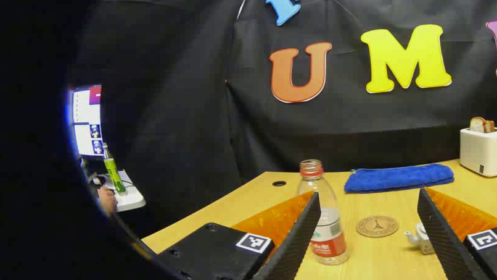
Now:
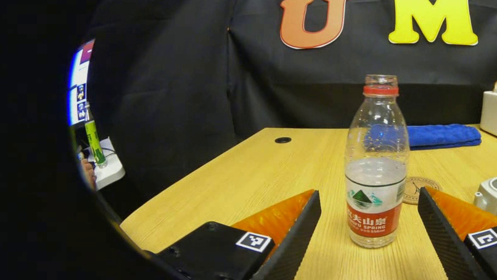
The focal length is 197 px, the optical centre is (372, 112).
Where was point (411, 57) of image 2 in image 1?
[388, 105]
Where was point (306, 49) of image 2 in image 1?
[295, 103]
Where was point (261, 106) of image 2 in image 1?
[261, 154]
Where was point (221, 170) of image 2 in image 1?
[229, 209]
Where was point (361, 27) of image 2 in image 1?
[341, 79]
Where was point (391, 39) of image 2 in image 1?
[368, 89]
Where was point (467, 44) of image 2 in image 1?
[441, 85]
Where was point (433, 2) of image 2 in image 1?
[405, 46]
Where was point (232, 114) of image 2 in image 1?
[236, 160]
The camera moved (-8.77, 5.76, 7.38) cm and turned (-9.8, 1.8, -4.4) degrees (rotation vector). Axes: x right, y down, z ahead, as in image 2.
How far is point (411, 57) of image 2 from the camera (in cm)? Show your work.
Match in image 1: (388, 105)
Lens distortion: too large to triangulate
Depth: about 62.0 cm
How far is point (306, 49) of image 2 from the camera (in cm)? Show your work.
Match in image 1: (295, 103)
Lens distortion: too large to triangulate
Depth: about 63.9 cm
